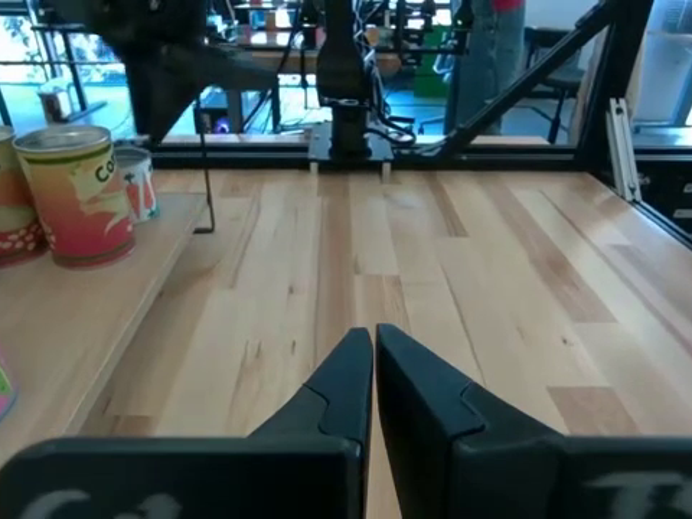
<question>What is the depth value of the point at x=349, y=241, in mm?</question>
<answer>503</answer>
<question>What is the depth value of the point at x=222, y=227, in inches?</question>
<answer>20.7</answer>
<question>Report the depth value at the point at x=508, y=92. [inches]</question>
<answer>26.3</answer>
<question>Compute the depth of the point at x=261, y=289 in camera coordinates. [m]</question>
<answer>0.421</answer>
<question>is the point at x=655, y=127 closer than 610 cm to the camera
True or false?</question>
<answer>true</answer>
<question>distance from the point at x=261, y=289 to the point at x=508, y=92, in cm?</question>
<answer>47.1</answer>
